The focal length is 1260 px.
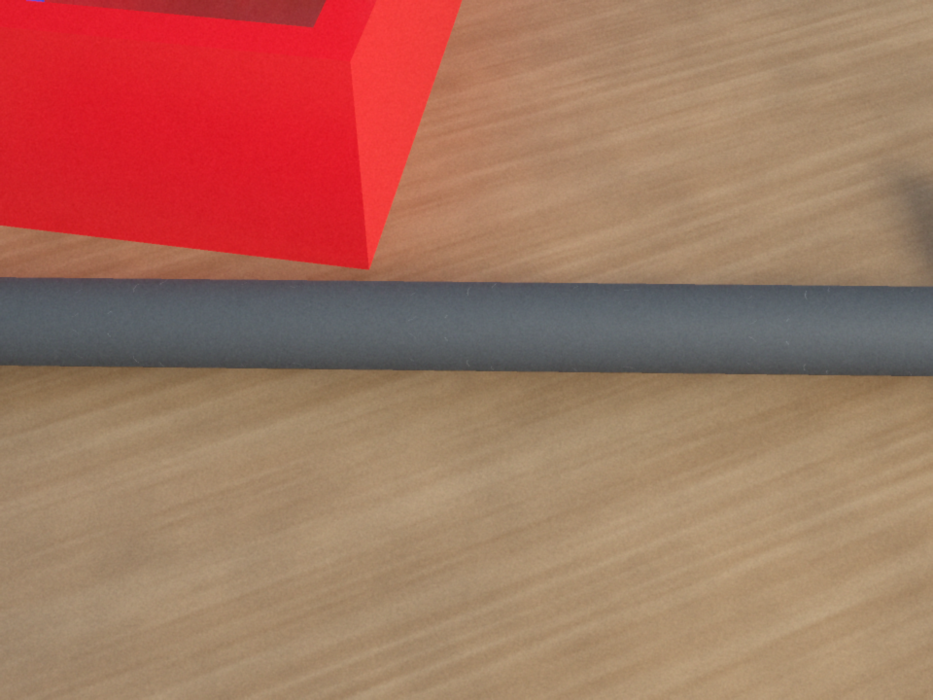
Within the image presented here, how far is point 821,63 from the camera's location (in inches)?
18.03

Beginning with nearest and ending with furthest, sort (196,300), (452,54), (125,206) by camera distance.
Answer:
(196,300) → (125,206) → (452,54)

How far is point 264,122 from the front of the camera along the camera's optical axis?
0.351 m

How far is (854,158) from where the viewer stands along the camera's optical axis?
1.379ft

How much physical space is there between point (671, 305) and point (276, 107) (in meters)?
0.121

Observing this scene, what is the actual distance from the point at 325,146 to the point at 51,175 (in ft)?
0.296

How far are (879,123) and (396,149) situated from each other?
16.8cm

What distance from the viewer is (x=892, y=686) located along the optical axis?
288mm

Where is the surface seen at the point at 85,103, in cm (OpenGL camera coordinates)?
(-10.8, 7.0, -35.8)

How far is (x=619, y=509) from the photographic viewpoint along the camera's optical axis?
32.3 centimetres

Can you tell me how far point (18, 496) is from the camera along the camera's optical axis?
328mm

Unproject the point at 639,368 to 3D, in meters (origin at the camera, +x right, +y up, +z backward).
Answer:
(0.047, -0.005, -0.344)

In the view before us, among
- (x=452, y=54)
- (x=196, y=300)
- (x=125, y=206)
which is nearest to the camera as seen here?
(x=196, y=300)

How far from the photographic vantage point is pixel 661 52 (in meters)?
0.464

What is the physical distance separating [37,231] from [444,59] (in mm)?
158

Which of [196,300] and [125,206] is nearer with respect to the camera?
[196,300]

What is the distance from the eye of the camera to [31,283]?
13.63 inches

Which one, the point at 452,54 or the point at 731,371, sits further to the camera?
the point at 452,54

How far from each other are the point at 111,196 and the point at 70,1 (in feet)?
0.469

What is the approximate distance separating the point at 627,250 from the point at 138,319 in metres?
0.149

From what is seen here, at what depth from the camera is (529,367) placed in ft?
1.129

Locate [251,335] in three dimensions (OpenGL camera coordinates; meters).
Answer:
(-0.058, 0.004, -0.340)
